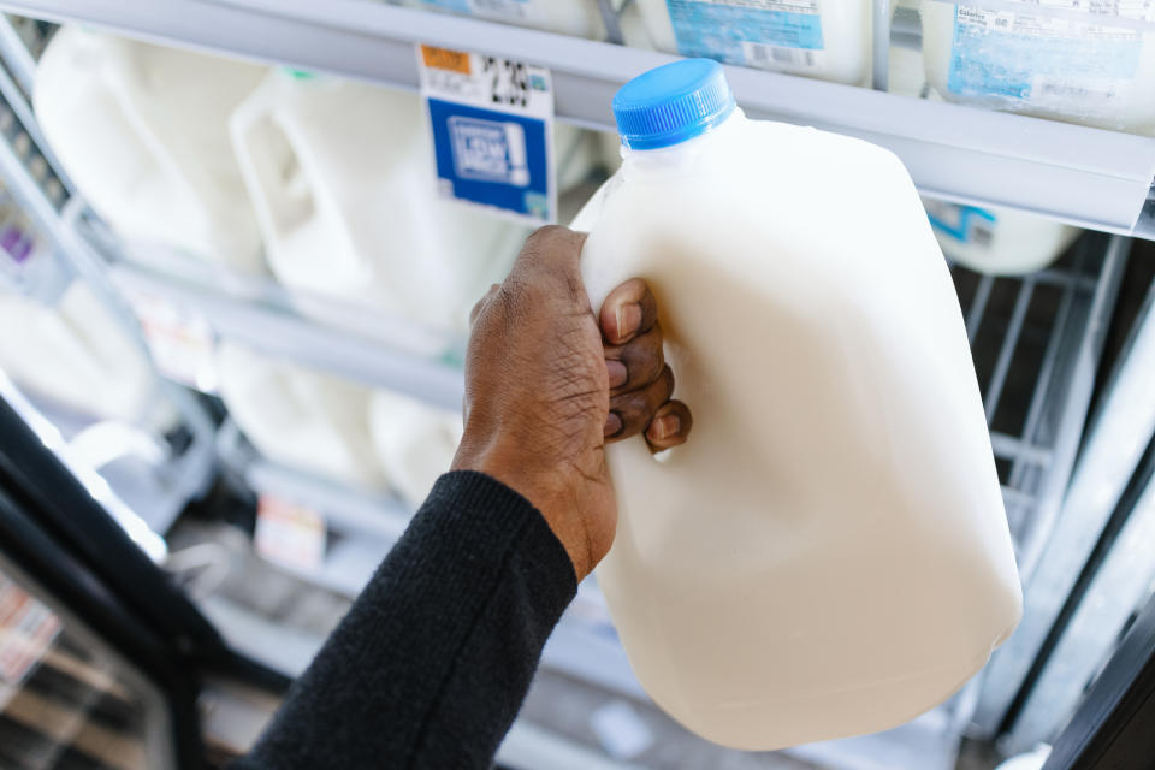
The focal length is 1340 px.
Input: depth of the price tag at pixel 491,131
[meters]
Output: 0.609 m
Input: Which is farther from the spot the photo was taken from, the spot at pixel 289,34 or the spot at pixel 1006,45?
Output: the spot at pixel 289,34
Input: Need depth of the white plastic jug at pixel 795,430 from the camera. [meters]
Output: 0.488 m
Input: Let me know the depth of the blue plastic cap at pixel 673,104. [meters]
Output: 0.458 m
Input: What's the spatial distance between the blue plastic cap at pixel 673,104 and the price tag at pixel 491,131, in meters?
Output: 0.168 m
